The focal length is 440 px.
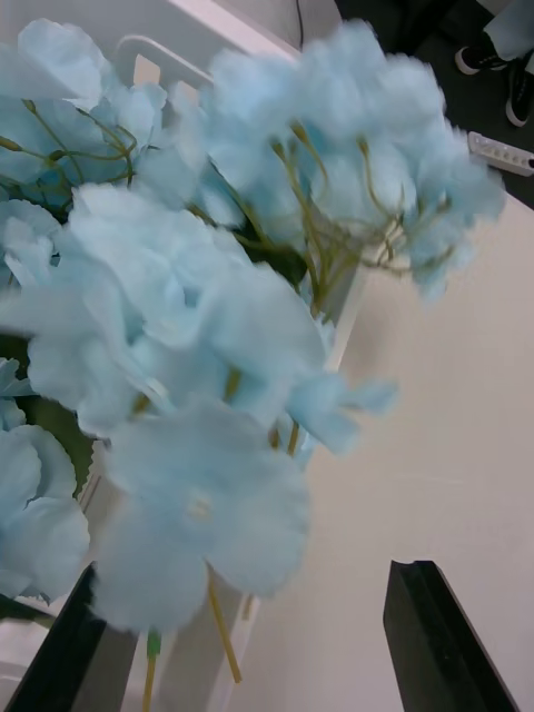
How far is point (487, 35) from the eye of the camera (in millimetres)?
1524

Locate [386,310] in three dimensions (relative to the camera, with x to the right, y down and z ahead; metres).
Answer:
(0.104, -0.039, 0.372)

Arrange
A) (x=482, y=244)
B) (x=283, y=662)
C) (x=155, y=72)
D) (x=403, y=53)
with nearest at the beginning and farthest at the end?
1. (x=155, y=72)
2. (x=283, y=662)
3. (x=482, y=244)
4. (x=403, y=53)

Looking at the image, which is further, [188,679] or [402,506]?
[402,506]

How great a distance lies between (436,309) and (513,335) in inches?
3.65

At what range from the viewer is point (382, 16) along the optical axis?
1422 mm

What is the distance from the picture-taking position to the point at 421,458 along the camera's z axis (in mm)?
361

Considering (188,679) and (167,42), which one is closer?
(167,42)

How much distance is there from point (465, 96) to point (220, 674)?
1.812 m

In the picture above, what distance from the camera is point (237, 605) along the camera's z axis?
11.53 inches

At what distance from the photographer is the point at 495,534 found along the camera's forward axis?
377 millimetres

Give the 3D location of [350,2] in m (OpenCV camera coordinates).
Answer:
(0.277, -1.137, 1.384)

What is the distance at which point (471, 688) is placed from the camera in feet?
0.269

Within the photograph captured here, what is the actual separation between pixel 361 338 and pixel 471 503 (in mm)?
172

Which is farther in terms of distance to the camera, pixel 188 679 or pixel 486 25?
pixel 486 25

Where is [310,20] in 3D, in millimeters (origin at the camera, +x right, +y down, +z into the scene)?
(134, -974, 1249)

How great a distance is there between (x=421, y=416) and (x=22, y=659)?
1.042 feet

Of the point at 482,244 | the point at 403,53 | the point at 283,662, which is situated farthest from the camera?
the point at 403,53

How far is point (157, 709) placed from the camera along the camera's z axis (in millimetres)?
269

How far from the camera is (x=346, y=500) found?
33.3cm

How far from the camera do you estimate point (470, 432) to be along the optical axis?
0.383 m

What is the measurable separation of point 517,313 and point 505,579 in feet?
0.801

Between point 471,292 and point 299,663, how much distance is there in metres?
0.341
